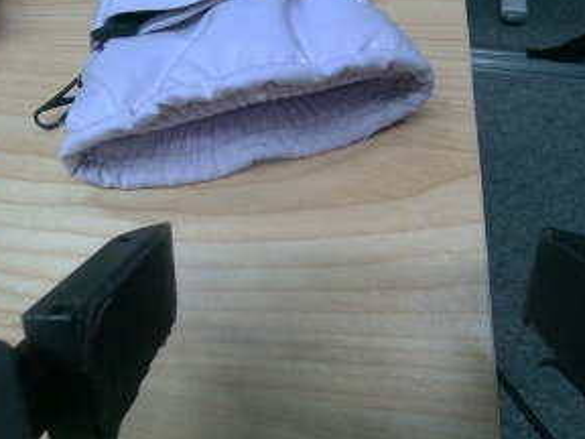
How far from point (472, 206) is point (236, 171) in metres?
0.077

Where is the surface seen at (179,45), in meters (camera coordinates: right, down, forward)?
(-0.035, -0.054, 0.138)

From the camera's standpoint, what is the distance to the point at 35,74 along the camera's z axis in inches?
7.50

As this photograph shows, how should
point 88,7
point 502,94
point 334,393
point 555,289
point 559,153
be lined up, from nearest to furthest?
point 555,289 < point 334,393 < point 88,7 < point 559,153 < point 502,94

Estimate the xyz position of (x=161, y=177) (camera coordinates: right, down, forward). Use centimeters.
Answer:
(-4.3, -1.3, 14.5)

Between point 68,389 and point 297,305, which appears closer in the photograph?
point 68,389

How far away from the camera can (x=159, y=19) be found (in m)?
0.147

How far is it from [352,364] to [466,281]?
41mm

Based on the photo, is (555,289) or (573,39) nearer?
(555,289)

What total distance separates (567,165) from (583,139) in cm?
10.5

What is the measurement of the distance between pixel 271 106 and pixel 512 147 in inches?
40.16

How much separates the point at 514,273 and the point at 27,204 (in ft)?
2.838

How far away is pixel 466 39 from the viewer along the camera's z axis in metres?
0.188

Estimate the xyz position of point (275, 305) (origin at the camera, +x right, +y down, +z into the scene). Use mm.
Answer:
(-5, 23, 119)

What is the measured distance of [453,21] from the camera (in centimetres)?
19.5

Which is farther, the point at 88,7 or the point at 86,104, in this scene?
the point at 88,7

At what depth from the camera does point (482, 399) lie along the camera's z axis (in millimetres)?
103

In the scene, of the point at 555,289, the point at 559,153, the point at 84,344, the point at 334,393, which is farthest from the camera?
the point at 559,153

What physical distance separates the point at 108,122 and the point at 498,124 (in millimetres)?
1101

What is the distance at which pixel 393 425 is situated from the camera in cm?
10.0

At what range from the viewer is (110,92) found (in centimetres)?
13.5

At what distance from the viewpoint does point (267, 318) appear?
0.385ft

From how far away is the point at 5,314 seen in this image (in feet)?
0.406
